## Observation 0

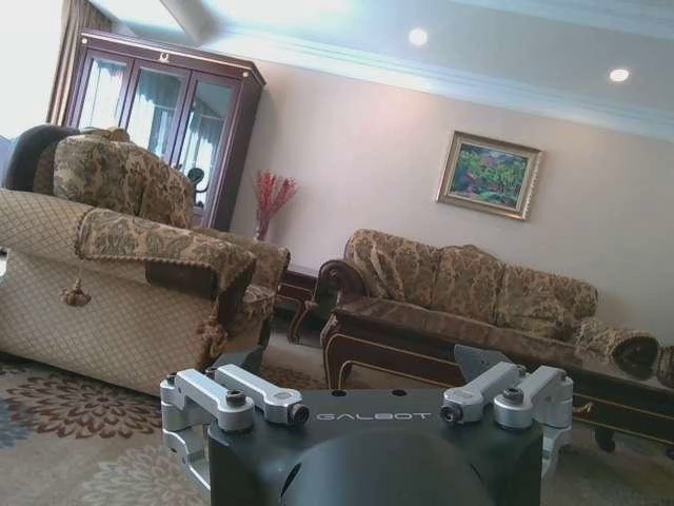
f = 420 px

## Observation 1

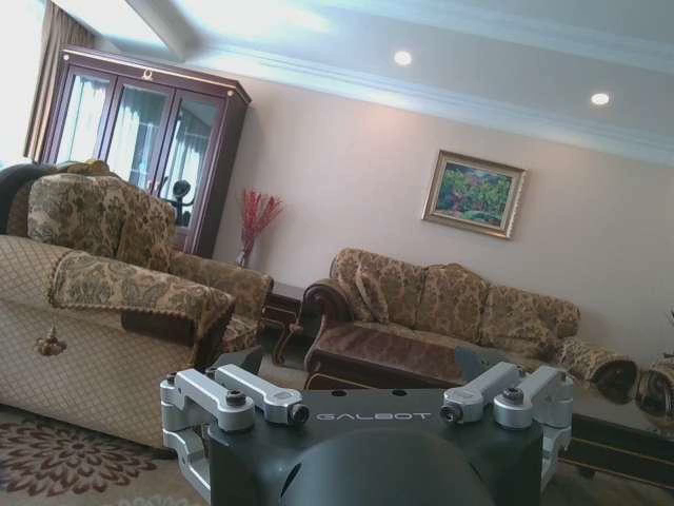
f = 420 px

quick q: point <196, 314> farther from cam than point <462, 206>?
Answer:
No
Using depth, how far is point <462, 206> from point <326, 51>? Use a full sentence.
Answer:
The distance separating point <462, 206> and point <326, 51> is roughly 1.78 m.
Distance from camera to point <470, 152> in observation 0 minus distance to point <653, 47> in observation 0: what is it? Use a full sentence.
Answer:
The depth gap between point <653, 47> in observation 0 and the farther point <470, 152> in observation 0 is 0.94 m.
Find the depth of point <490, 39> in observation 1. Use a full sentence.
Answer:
From where the picture was taken, point <490, 39> in observation 1 is about 2.75 m away.
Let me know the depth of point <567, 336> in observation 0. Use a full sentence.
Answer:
The estimated depth of point <567, 336> in observation 0 from the camera is 3.09 m.
